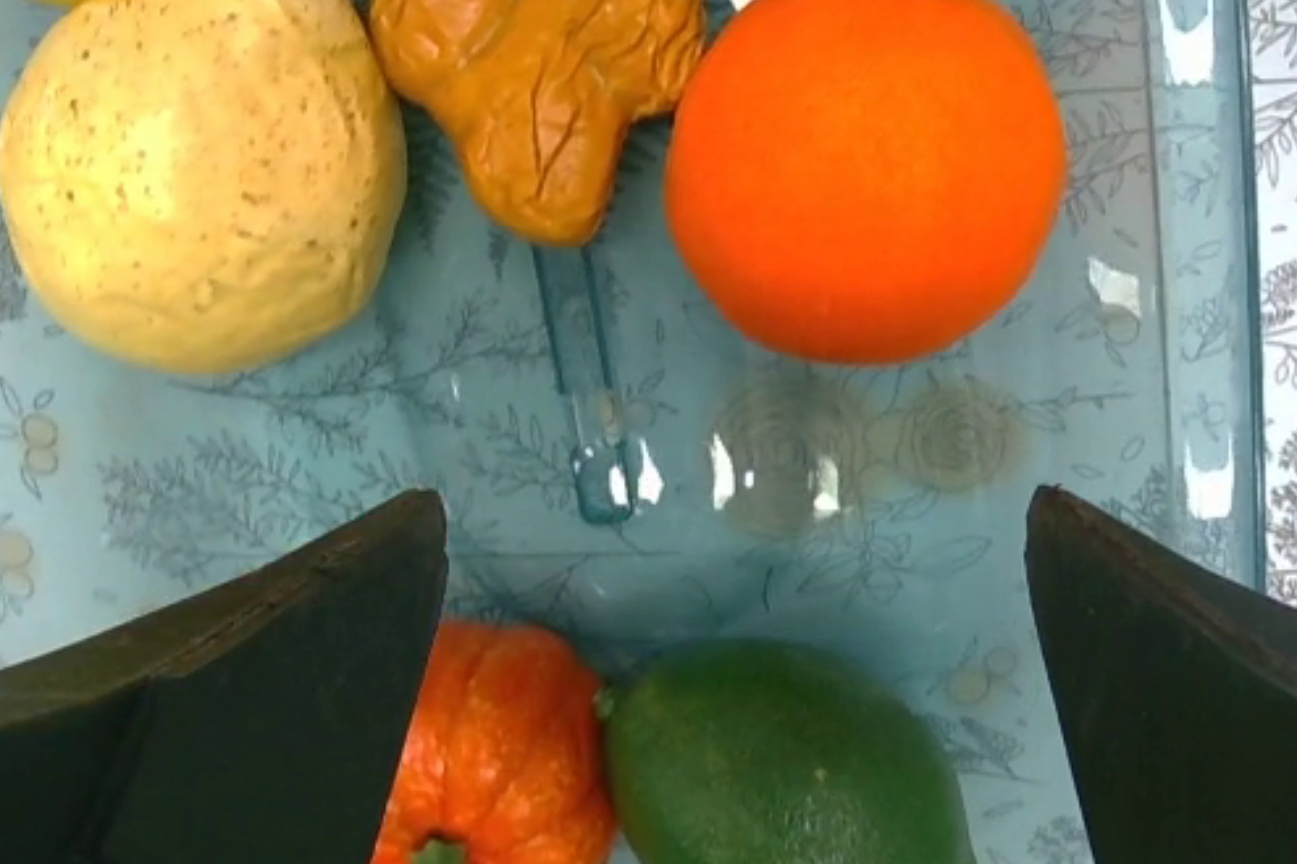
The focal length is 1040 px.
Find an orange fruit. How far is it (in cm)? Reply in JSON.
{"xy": [867, 156], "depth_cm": 16.7}
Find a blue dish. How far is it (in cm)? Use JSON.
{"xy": [652, 479], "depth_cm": 26.0}
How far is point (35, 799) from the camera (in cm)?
6.4
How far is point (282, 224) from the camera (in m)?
0.188
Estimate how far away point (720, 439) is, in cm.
25.6
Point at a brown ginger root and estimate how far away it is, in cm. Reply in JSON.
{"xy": [536, 11], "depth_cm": 20.1}
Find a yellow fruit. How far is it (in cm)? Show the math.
Location: (203, 137)
Edge pixels: (14, 244), (393, 94)
Span in pixels = √((393 − 14)² + (244 − 94)²) = 408 px
Actual span ≈ 7.3 cm
Depth = focal length × actual span ÷ span in pixels = 1040 × 7.3 ÷ 408 = 18.6 cm
